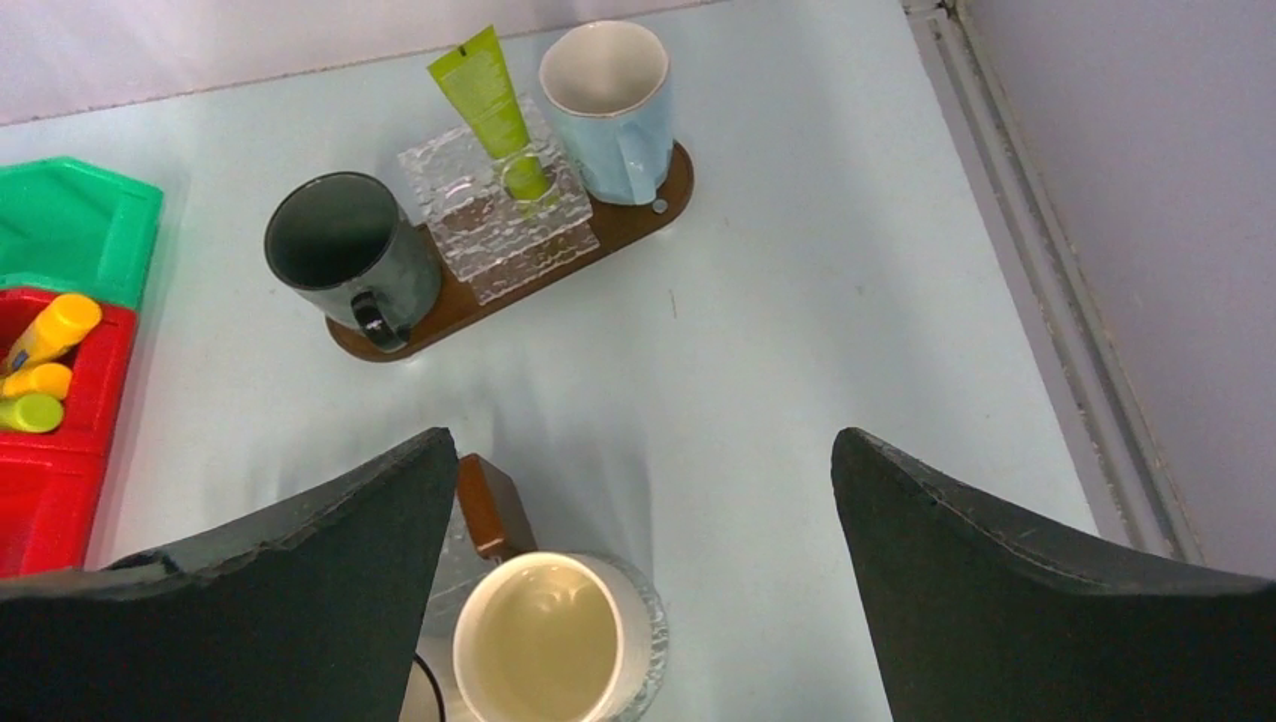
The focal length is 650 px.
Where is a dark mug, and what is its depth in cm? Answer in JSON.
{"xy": [348, 251], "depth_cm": 47.7}
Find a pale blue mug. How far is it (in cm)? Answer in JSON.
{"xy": [604, 66], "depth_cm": 44.4}
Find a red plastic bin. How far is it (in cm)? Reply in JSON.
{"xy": [50, 462], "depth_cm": 44.4}
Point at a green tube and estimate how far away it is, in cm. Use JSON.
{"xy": [471, 74], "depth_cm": 38.3}
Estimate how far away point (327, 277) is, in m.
0.46
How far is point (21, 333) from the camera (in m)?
0.49
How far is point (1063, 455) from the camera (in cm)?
41.7
